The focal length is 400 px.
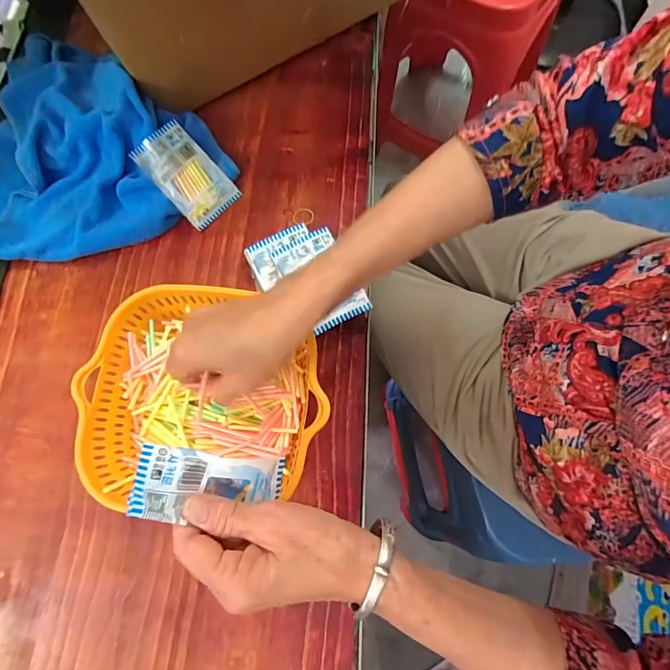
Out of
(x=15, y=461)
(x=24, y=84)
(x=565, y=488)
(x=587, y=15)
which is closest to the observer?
(x=565, y=488)

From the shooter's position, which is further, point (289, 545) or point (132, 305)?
point (132, 305)

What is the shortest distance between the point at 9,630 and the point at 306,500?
11.62 inches

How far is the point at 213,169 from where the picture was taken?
45.2 centimetres

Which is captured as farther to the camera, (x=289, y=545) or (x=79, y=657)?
(x=79, y=657)

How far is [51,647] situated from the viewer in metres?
0.360

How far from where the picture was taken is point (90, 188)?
45.3cm

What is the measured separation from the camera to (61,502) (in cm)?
39.4

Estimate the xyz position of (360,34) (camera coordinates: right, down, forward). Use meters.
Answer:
(0.032, -0.384, 0.510)

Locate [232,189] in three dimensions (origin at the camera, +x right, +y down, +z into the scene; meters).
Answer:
(-0.118, -0.168, 0.462)

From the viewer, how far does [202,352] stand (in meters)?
0.281

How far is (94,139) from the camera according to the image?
43.4cm

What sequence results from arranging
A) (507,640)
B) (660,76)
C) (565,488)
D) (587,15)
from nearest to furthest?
1. (660,76)
2. (507,640)
3. (565,488)
4. (587,15)

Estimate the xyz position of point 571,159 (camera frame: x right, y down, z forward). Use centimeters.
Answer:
(15.3, -11.3, 25.8)

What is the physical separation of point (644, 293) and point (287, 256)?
1.061 feet

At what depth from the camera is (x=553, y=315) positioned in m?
0.379

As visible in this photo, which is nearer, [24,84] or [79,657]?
[79,657]

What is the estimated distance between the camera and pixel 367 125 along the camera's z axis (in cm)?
48.5

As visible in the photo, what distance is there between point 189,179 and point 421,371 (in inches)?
13.32

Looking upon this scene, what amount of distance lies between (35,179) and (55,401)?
0.841 feet

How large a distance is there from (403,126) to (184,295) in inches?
34.71

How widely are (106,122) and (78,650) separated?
0.513 m

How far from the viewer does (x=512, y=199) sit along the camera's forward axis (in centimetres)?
27.7
